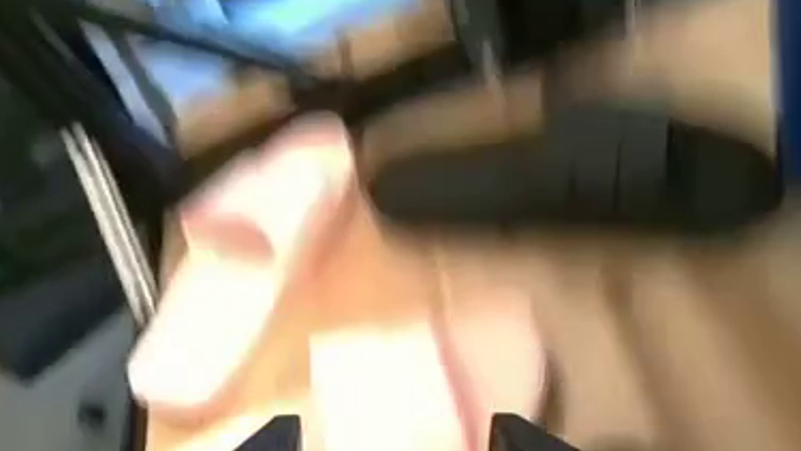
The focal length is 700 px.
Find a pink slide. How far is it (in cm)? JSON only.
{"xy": [265, 214], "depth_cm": 49.5}
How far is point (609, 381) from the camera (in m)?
0.362
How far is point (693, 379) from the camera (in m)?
0.344
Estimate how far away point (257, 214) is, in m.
0.492
